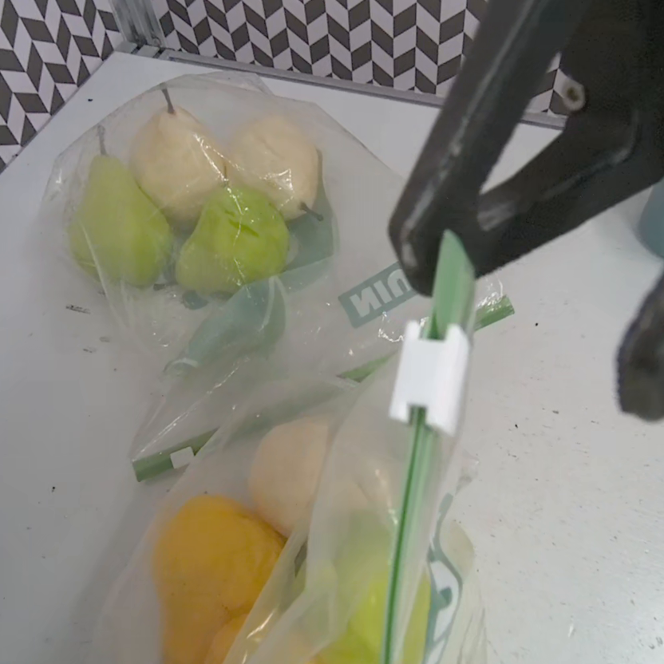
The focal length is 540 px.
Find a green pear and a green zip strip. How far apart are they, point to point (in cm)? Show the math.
Green pear: pixel (120, 233), depth ≈ 37.6 cm
Green zip strip: pixel (152, 465), depth ≈ 34.8 cm
Difference in the image plane ≈ 15.1 cm
Depth difference = 37.6 − 34.8 = 2.8 cm
Total distance = √(difference in the image plane² + depth difference²) = √(15.1² + 2.8²) = 15.4 cm
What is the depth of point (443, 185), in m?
0.090
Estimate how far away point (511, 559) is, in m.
0.309
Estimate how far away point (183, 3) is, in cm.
60.1
